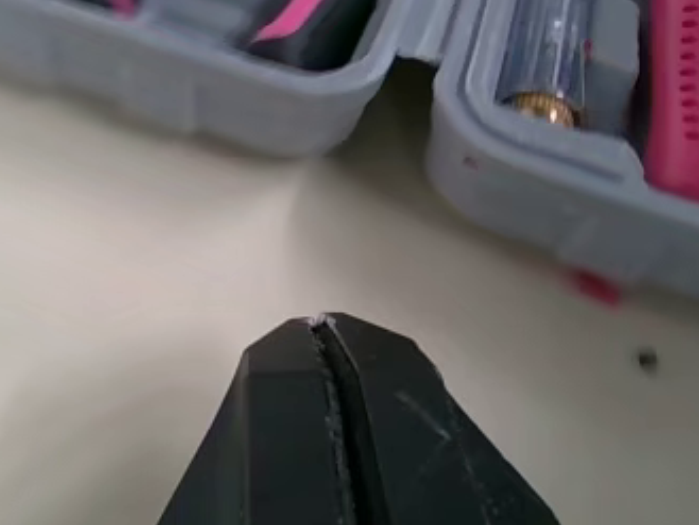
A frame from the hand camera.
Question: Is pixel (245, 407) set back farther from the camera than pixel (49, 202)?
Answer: Nope

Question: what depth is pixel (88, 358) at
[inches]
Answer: 4.8

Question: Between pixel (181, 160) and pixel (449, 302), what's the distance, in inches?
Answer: 2.1

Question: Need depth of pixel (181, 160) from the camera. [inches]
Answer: 5.8

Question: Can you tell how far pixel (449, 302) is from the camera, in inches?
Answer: 5.6

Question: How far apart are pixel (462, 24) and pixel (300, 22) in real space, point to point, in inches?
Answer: 1.1

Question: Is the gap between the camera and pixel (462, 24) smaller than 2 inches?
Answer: Nope

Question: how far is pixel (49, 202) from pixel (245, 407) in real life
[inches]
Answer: 3.2

